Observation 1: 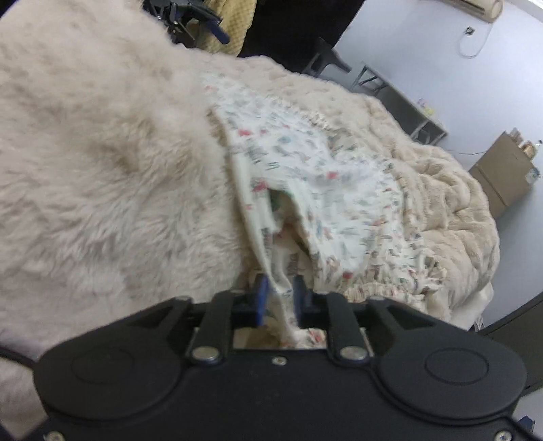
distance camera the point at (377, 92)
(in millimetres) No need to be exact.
2320
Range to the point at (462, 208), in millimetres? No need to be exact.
649
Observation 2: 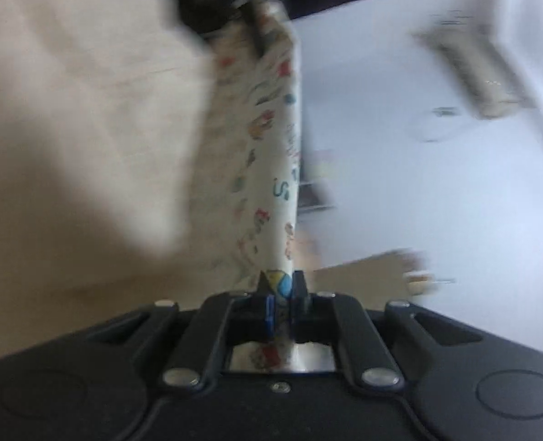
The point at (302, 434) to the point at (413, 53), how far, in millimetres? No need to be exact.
3110
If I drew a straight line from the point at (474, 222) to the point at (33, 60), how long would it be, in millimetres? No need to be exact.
2207
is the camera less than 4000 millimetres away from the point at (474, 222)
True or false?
true
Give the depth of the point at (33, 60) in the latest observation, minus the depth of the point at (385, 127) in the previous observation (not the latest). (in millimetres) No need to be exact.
-601
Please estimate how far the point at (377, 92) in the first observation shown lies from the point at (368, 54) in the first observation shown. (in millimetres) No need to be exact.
517
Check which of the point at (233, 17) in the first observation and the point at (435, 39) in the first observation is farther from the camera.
point at (435, 39) in the first observation
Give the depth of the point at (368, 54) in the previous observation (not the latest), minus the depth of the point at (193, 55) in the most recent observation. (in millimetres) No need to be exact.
1208
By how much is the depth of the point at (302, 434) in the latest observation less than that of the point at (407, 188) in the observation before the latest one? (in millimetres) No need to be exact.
508
